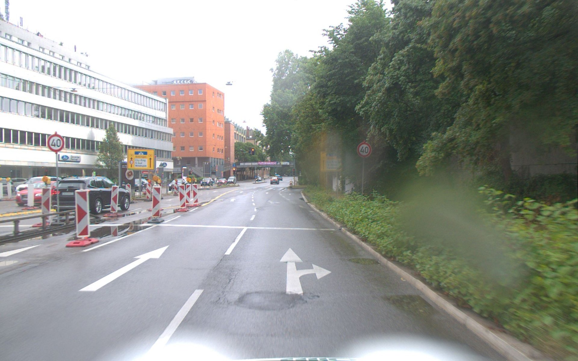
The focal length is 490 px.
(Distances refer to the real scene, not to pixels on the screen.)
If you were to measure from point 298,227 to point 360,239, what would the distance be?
4.41 meters

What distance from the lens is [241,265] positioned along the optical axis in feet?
29.8

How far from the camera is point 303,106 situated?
40813 millimetres

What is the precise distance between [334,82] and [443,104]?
10877 millimetres

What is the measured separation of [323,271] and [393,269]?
1410mm

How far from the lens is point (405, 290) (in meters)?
8.81

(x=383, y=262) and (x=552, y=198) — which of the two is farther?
(x=552, y=198)

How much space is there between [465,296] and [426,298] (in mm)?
1340

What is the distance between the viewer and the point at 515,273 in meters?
5.18

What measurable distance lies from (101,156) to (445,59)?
2869 inches

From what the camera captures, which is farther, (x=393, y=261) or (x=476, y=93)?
(x=476, y=93)

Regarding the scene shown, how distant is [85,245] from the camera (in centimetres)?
1131

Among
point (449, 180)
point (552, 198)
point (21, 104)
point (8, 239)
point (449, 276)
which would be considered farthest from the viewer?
point (21, 104)

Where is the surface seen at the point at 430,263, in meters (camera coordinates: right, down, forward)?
(1.95, 1.17, 6.91)

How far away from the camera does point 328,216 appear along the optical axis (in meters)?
22.1

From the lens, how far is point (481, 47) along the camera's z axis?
8392 millimetres

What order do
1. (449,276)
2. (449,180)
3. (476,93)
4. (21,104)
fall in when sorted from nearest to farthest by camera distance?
(449,276) → (476,93) → (449,180) → (21,104)

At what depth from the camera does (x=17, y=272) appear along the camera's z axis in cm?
809

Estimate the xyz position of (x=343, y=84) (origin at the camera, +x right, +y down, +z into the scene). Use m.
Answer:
(2.55, -4.53, 24.88)

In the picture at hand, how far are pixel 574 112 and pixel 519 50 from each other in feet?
7.38

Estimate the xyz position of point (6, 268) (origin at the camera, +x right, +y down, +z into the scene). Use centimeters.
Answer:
(-495, 150, 839)

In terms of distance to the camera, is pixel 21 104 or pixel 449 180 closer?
pixel 449 180

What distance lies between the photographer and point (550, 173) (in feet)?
49.1
